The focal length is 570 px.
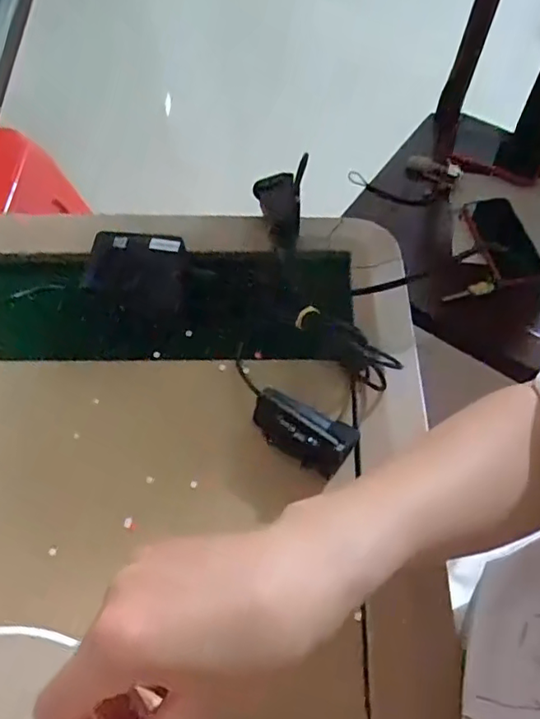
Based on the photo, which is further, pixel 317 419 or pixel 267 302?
pixel 267 302

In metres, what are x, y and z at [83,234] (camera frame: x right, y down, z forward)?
(-0.173, -0.116, 0.532)

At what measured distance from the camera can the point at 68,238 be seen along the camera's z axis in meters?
0.536

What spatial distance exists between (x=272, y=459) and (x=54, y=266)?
24.4cm

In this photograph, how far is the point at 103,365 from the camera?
18.41 inches

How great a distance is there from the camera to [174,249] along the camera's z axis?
479mm

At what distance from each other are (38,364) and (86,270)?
0.284ft

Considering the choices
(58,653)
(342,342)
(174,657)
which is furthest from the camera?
(342,342)

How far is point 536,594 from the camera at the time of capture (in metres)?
0.359

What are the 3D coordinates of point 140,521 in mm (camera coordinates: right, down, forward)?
(-93, 117, 412)

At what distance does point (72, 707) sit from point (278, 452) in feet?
0.770

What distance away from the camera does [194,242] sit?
0.540 metres

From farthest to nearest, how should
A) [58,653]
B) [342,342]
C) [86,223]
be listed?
[86,223] > [342,342] > [58,653]

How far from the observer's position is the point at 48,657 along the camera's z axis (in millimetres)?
381

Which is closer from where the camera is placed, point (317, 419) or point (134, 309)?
point (317, 419)

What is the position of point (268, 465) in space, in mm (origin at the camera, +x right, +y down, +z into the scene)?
(-1, 77, 418)

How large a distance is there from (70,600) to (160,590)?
22.7 centimetres

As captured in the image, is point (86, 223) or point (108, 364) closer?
point (108, 364)

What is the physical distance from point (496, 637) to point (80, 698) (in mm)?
269

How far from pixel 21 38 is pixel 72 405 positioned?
100.52 inches

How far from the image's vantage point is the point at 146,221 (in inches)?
21.48

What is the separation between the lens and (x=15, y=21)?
2328 millimetres

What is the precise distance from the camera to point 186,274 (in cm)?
47.7
